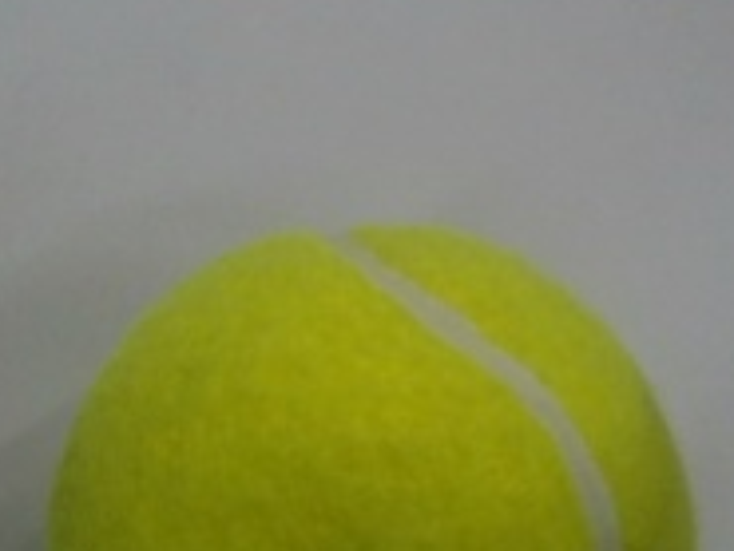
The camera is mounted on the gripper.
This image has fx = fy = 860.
the ball at pixel (374, 501) distance from lens	67mm
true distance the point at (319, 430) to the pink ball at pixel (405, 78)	Not in frame
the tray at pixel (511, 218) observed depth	Not in view
